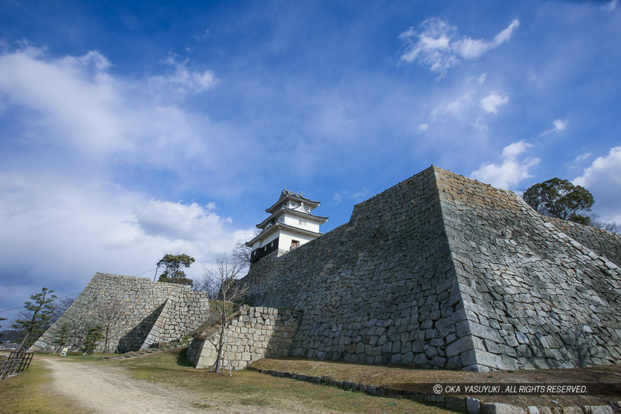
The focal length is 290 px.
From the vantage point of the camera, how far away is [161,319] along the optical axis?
16328mm

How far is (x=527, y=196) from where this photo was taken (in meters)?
23.5

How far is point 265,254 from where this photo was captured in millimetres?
29531

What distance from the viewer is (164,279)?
32.9 metres

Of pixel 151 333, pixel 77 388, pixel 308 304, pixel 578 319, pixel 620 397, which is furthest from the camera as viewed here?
pixel 151 333

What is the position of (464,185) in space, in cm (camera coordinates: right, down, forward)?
(646, -89, 1224)

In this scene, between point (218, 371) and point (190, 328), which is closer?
point (218, 371)

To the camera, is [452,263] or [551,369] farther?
[452,263]

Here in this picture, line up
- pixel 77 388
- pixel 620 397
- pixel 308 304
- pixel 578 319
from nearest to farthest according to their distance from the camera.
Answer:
pixel 620 397 → pixel 77 388 → pixel 578 319 → pixel 308 304

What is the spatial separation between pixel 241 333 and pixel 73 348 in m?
13.0

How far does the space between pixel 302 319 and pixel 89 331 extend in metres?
12.8

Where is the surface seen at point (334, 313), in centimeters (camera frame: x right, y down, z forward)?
(93, 411, 1134)

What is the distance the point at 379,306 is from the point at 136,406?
705cm

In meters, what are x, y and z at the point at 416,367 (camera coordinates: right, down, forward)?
(2.61, 3.96, 7.21)

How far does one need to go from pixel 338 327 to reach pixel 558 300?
6.75 metres

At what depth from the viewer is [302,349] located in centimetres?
1142

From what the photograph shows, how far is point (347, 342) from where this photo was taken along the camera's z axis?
9633 millimetres

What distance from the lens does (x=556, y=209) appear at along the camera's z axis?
72.1ft

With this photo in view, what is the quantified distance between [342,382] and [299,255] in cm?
1221

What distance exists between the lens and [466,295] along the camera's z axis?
25.0 feet

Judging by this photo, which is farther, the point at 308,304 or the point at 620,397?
the point at 308,304

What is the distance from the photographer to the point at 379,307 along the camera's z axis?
963 centimetres

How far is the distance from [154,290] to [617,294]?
77.6 ft
